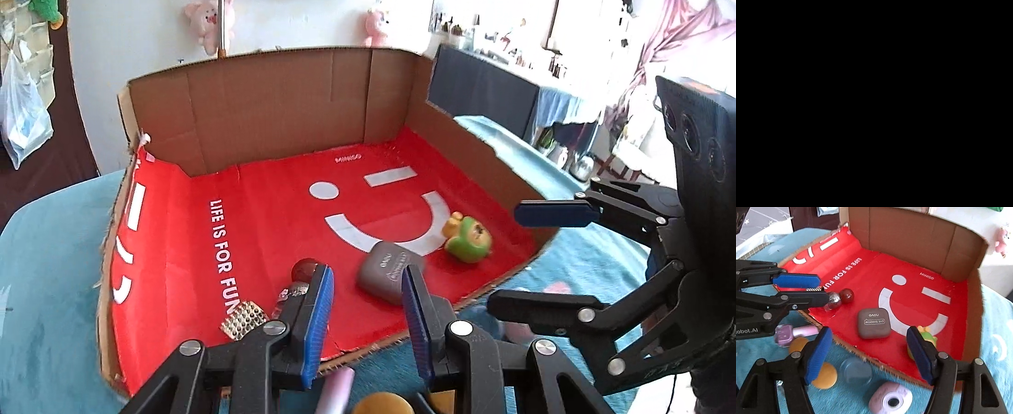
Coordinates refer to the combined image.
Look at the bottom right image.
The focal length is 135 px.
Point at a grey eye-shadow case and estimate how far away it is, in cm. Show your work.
Position in the image: (873, 323)
Edge pixels: (857, 325), (890, 321)
Span in pixels = sqrt((890 - 857)^2 + (325 - 321)^2) = 33 px
Real span ≈ 4.8 cm
Distance from the camera = focal length * real span / span in pixels = 135 * 4.8 / 33 = 19.6 cm
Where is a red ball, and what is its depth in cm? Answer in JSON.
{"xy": [846, 295], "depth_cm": 21.8}
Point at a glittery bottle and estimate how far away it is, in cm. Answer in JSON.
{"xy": [833, 299], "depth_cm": 21.1}
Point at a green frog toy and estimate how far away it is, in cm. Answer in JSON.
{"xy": [928, 337], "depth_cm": 15.4}
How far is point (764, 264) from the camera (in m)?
0.131
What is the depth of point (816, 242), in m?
0.284
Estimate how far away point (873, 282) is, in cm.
27.3
